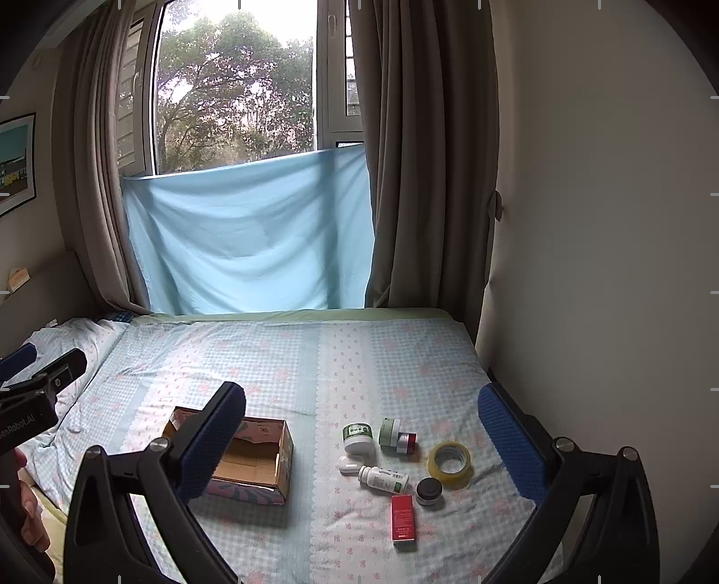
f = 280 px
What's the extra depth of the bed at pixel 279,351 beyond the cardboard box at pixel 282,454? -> 0.401 m.
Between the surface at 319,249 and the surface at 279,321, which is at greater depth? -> The surface at 319,249.
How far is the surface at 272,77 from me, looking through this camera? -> 0.831 m.
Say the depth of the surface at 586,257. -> 0.494 m.
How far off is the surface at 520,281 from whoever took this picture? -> 0.812 m.
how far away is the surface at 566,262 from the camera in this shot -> 0.571 m.
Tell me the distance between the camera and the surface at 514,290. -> 0.850 m.
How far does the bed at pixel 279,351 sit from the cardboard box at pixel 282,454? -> 0.445 m.
